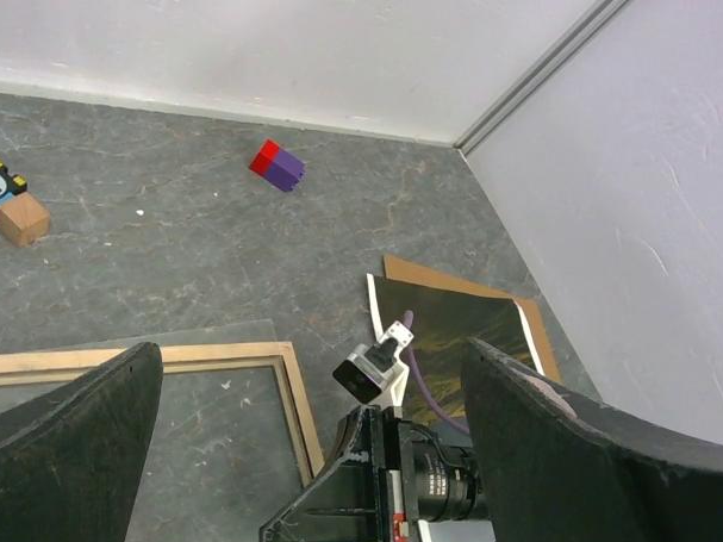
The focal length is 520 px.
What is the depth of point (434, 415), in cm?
59.8
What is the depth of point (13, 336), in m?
0.415
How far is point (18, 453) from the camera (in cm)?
7.7
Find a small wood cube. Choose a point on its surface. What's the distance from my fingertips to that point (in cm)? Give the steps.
Where the fingertips would meet: pixel (308, 352), depth ≈ 14.9 cm
Small wood cube: pixel (23, 220), depth ≈ 43.7 cm
Forward = object depth − fingertip depth = 43.7 − 14.9 = 28.8 cm
Right of the fingertips ≈ -24.8 cm
Down from the fingertips ≈ -7.5 cm
Total distance = √(forward² + right² + down²) = √(28.8² + (-24.8)² + (-7.5)²) = 38.7 cm
